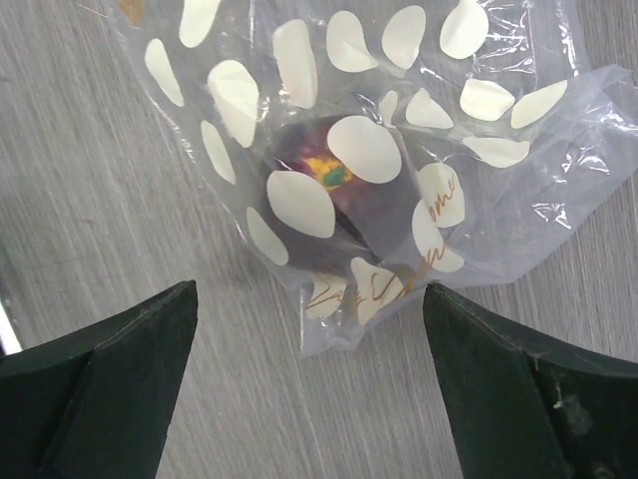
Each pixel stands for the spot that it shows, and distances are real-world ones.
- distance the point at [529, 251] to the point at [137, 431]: 22.4 cm
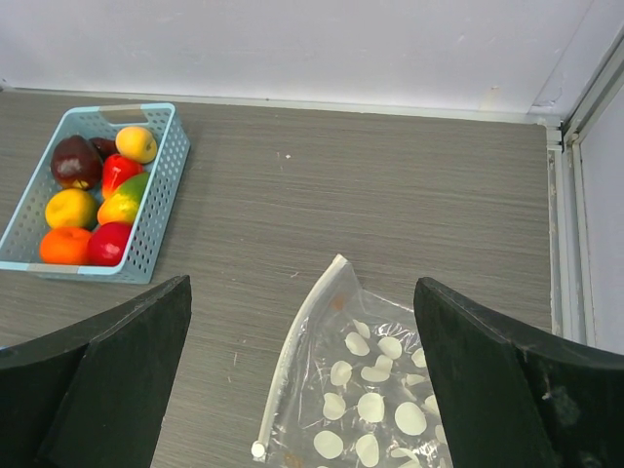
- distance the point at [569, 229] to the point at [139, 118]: 68.2 cm
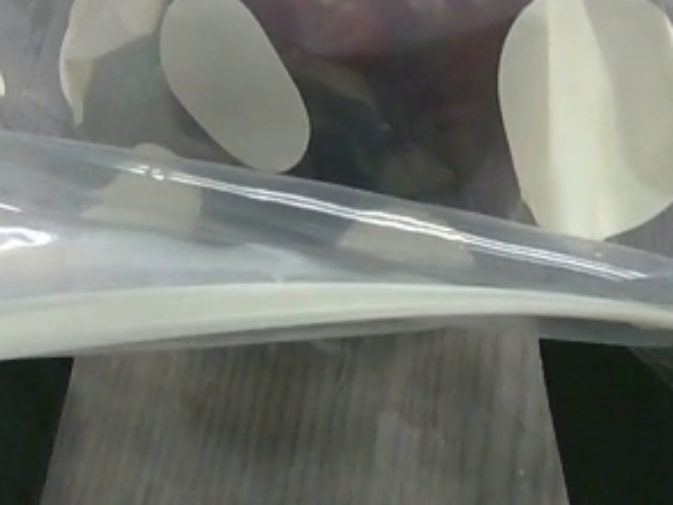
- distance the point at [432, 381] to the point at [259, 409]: 3.4 cm
